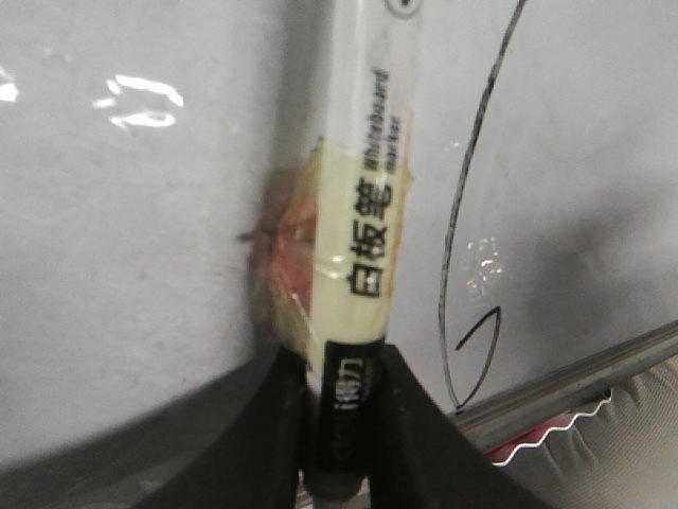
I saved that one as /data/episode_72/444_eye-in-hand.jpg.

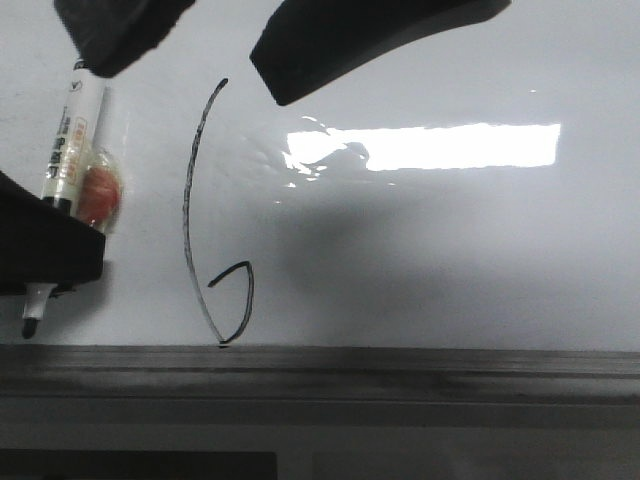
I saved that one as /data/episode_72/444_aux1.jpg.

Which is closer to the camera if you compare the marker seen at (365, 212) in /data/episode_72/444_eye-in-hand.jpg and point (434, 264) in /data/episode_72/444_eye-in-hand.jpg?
Going with the marker seen at (365, 212) in /data/episode_72/444_eye-in-hand.jpg.
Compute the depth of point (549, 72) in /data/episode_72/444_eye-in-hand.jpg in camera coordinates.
Estimated at 14.3 centimeters.
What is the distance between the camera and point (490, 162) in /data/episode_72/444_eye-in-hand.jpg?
Around 14.4 centimeters.
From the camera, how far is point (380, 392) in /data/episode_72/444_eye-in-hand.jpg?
The camera is 9.3 centimeters from point (380, 392) in /data/episode_72/444_eye-in-hand.jpg.
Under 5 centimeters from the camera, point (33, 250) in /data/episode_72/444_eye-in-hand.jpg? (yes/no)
no
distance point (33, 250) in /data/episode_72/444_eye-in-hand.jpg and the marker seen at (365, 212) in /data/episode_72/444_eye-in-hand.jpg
Close to 5.8 centimeters.
